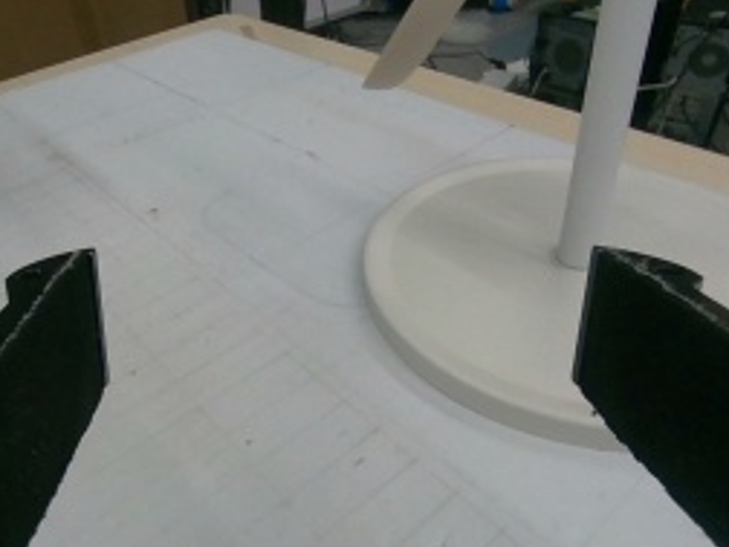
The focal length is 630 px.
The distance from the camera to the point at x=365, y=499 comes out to 23.1 cm.
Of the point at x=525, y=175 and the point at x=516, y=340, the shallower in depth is the point at x=516, y=340.
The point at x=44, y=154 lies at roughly 45.4 cm from the camera.
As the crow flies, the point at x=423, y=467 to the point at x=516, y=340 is 7.1 cm.
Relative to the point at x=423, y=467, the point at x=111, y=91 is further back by 31.0 cm.
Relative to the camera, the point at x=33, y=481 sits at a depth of 7.2 cm.
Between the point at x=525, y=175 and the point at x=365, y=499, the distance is 22.9 cm.
